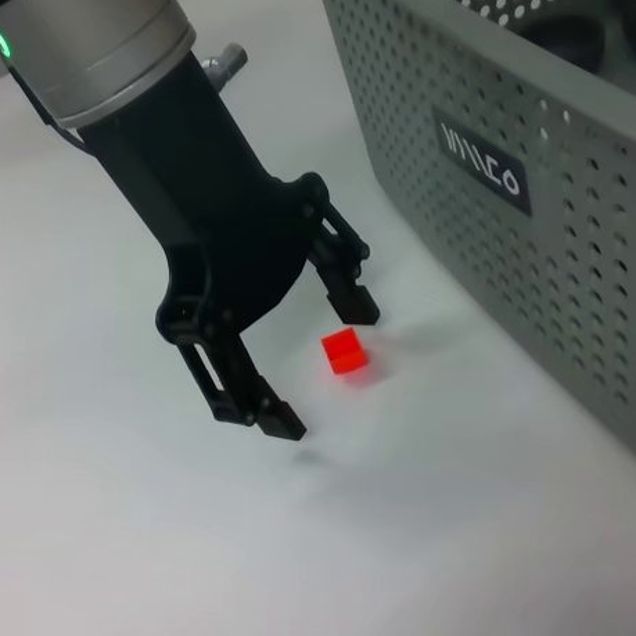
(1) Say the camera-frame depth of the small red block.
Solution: The camera is 0.368m from the small red block.
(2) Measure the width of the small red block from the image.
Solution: I'd put it at 0.015m.
